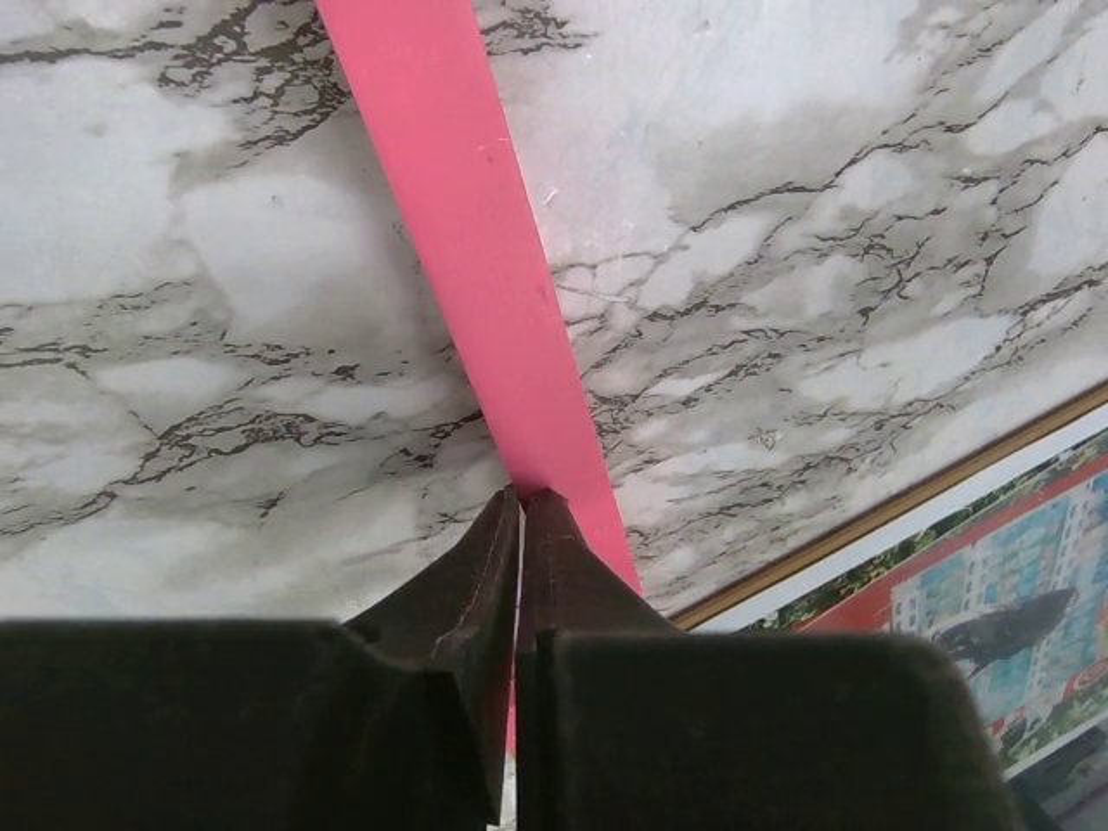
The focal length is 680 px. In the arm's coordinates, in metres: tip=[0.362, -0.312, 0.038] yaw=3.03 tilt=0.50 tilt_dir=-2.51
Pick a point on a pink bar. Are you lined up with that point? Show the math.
Pink bar: pixel (412, 59)
Where the gripper would land: (529, 509)
Gap right in the image ≈ -0.016 m
Gap up in the image ≈ 0.088 m
Image right, in the arm's axes = (cos(yaw), sin(yaw)) = (cos(3.03), sin(3.03)) = (-0.994, 0.111)
Image up, in the arm's axes = (-sin(yaw), cos(yaw)) = (-0.111, -0.994)
Move = gap right × image right + gap up × image up = -0.016 × (-0.994, 0.111) + 0.088 × (-0.111, -0.994) = (0.006, -0.089) m
Goal = tip + move = (0.362, -0.312) + (0.006, -0.089) = (0.368, -0.401) m
Distance to move = √(0.006² + (-0.089)²) = 0.089 m
Lined up (within 0.02 m)? 0.089 ≥ 0.02, so no
